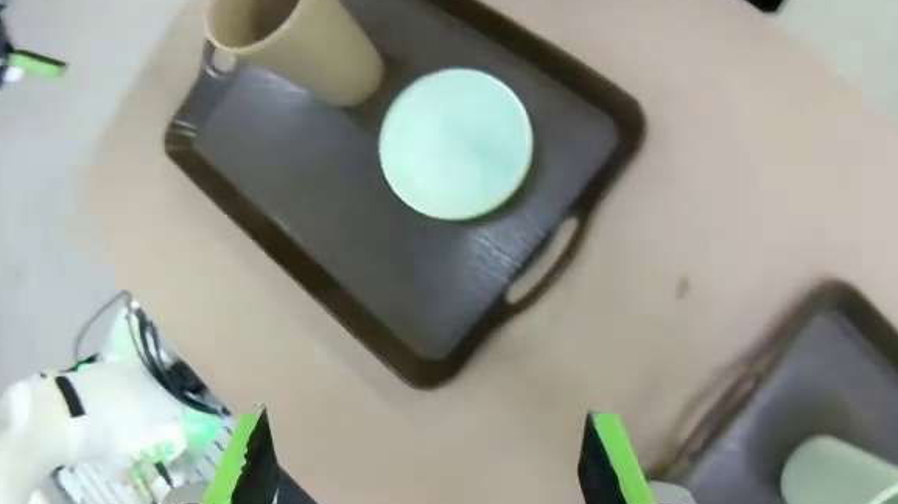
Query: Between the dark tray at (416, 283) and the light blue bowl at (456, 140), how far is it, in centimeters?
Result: 12.6cm
